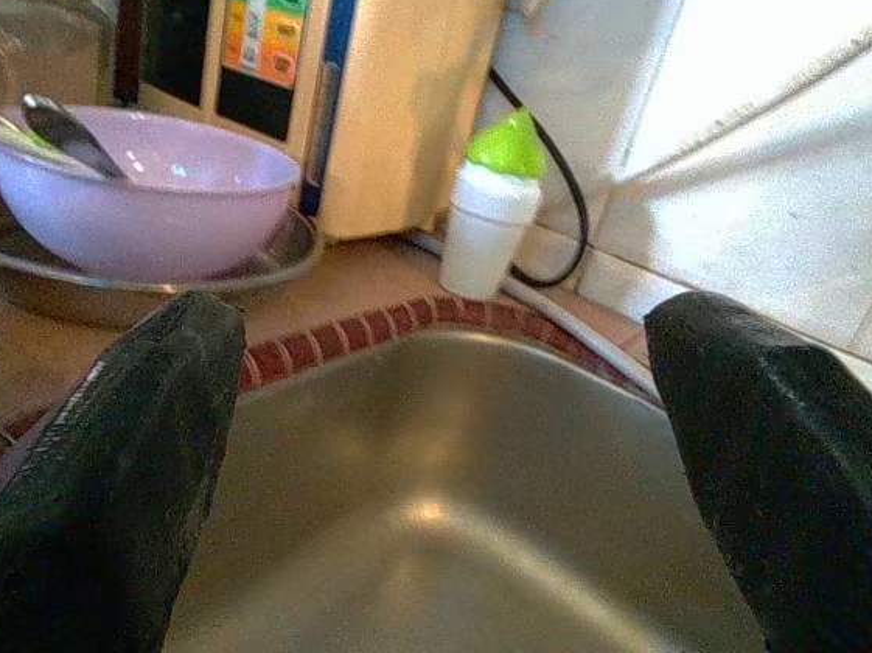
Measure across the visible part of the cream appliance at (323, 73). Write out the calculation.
Physical size ≈ 24.2 cm
Edge pixels: (142, 73), (485, 73)
Size in pixels = 485 - 142 = 343 px
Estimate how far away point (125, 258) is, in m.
0.257
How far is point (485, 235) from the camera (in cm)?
36.5
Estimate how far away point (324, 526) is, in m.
0.345
